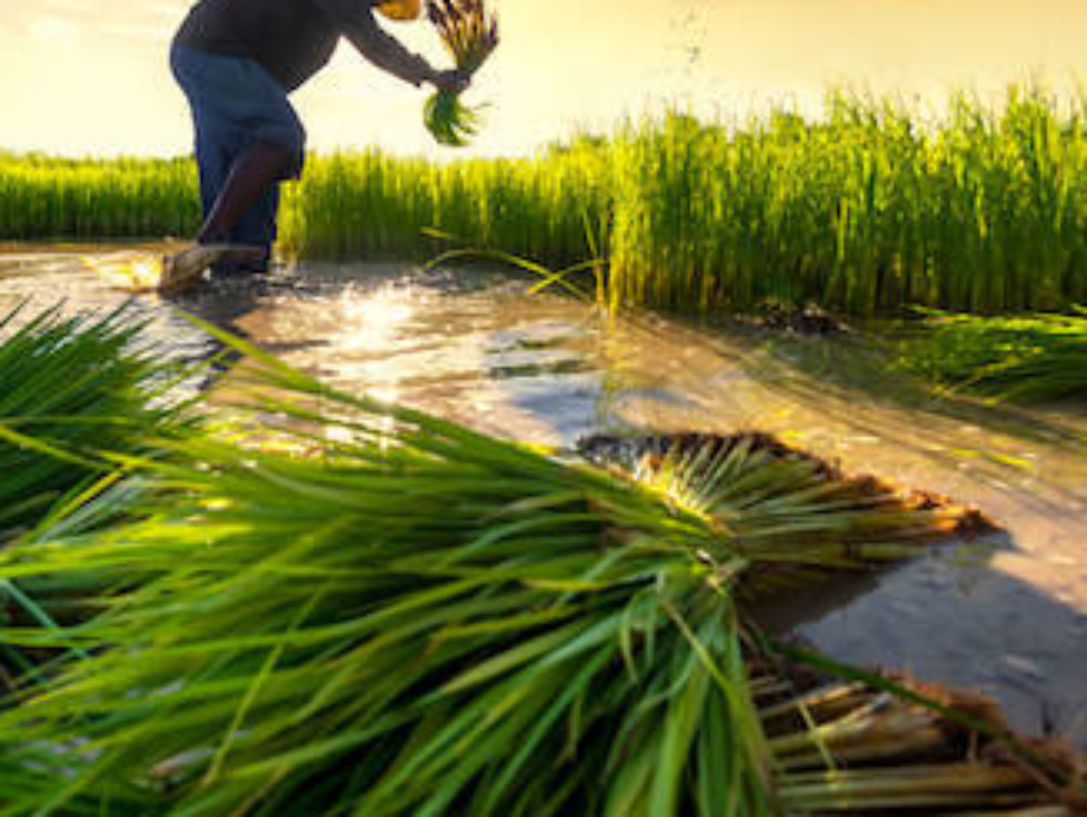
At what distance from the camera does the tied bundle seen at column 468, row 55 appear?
That's 345 cm.

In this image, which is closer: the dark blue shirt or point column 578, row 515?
Closer: point column 578, row 515

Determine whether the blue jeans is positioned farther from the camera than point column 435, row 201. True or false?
False

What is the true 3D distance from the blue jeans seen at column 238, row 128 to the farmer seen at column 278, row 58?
Just about 27 cm.

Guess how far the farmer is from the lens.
The depth is 361 cm.

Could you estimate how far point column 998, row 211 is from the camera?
It's 220 cm away.

